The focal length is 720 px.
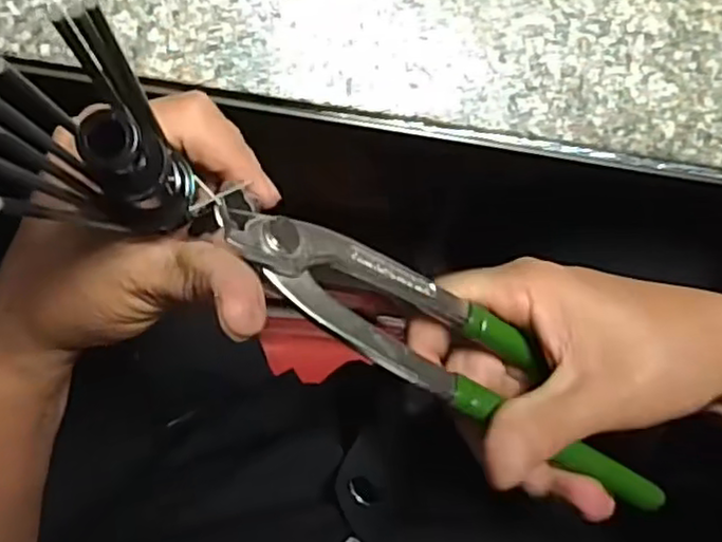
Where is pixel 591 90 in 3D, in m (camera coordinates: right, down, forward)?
(0.111, -0.089, 0.360)

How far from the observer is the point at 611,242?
886mm

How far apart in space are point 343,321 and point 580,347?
0.09 meters

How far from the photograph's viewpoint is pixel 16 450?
0.27 m

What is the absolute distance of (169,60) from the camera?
0.32 metres

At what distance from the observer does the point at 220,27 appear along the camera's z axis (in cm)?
32.6

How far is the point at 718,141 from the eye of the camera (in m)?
0.37

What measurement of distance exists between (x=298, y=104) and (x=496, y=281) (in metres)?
0.13

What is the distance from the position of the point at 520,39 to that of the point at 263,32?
12.4 centimetres

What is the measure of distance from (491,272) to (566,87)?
13.4 centimetres

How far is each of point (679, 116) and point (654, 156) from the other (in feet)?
0.08

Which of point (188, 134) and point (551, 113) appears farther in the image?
point (551, 113)

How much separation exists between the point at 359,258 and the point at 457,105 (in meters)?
0.13

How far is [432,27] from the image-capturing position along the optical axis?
34.4cm

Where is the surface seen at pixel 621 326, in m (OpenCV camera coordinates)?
(0.089, 0.019, 0.260)

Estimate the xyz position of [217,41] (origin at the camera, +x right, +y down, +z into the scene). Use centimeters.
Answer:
(-6.7, -10.6, 32.6)

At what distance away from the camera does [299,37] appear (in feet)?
1.09

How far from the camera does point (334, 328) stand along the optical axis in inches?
9.21

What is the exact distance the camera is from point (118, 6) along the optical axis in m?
0.32
